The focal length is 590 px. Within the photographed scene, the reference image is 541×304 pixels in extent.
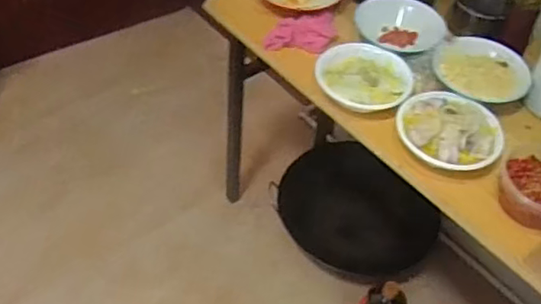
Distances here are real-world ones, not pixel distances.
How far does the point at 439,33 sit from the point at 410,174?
0.305 metres

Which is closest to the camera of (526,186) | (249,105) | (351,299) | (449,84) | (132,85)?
(526,186)

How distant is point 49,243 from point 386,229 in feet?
3.217

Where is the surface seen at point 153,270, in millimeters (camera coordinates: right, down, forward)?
(-312, 318, 1596)

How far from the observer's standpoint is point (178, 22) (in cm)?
213.2

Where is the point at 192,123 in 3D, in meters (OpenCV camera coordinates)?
(-0.266, -0.099, 2.026)

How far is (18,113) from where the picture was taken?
1920 millimetres

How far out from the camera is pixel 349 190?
1.818 m

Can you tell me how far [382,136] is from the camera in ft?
3.311

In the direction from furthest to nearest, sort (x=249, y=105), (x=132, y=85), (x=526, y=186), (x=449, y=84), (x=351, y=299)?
(x=132, y=85)
(x=249, y=105)
(x=351, y=299)
(x=449, y=84)
(x=526, y=186)

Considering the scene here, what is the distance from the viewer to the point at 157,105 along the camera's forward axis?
2.043m

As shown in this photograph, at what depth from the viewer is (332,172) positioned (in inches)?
72.32

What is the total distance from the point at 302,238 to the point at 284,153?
0.919 feet

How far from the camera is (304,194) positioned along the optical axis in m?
1.890

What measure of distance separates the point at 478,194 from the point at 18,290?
3.963ft

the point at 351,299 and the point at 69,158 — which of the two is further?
the point at 69,158

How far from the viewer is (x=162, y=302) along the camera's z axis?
152.3 cm

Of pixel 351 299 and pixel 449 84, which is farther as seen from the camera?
pixel 351 299

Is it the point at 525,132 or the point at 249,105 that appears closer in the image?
the point at 525,132

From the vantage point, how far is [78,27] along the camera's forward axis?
6.711 feet

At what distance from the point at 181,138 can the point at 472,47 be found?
1155 mm

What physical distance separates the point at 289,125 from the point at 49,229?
2.574 ft

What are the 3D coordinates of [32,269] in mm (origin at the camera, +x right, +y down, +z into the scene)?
(-649, 320, 1624)
